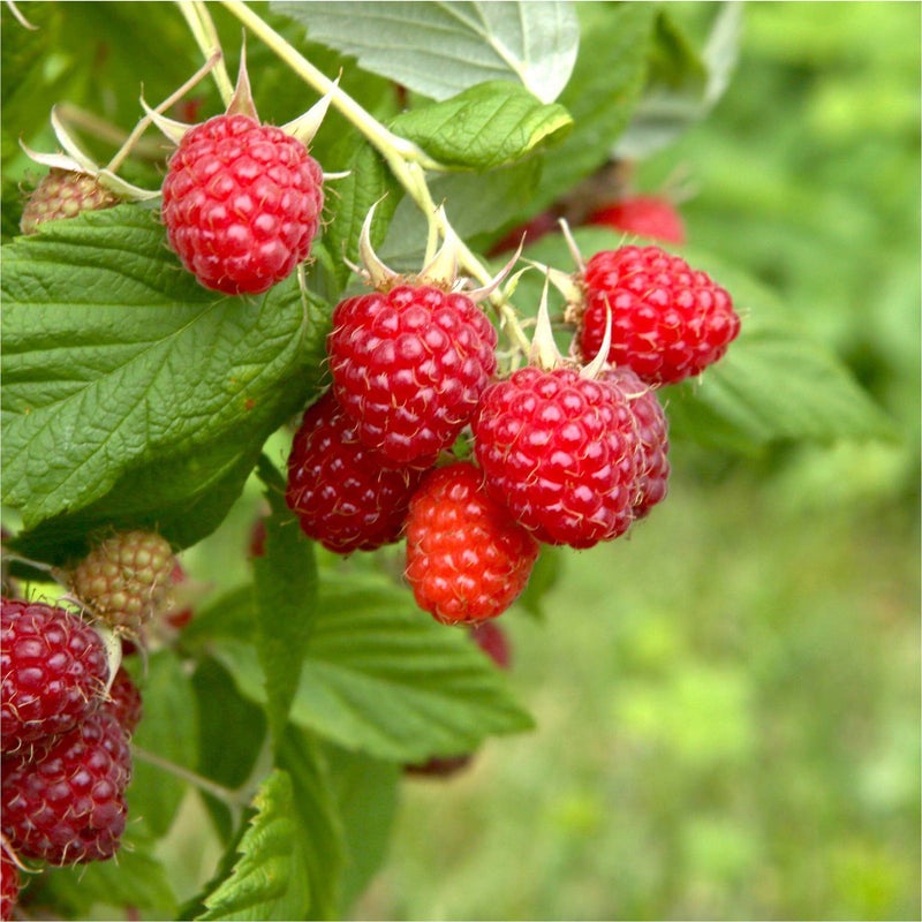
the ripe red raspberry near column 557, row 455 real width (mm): 18
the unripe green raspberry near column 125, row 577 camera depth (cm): 21
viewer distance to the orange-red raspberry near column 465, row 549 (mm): 209
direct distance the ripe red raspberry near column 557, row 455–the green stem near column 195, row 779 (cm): 9
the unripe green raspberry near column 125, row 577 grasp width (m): 0.01
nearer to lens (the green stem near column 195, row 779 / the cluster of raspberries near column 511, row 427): cluster of raspberries
